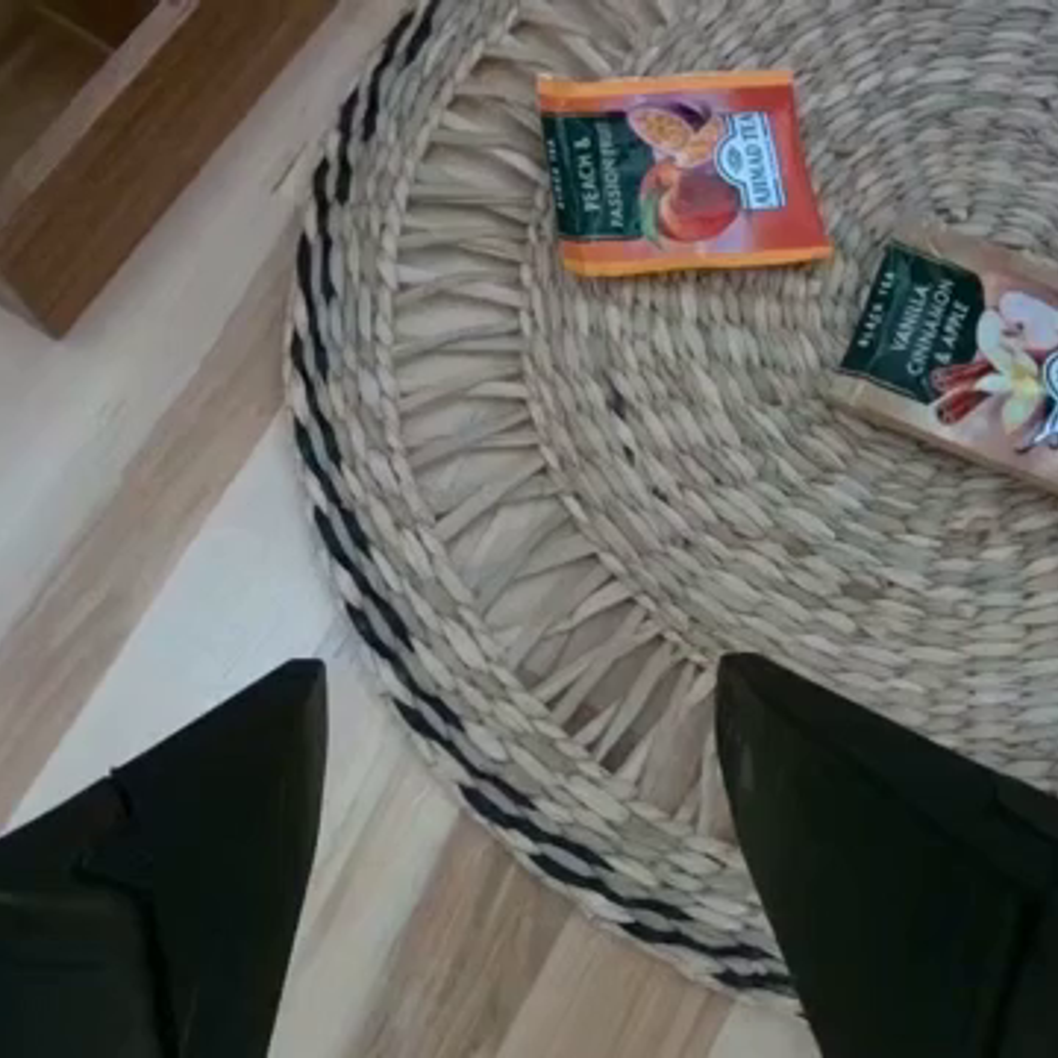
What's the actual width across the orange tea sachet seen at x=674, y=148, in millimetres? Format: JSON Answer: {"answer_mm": 71}
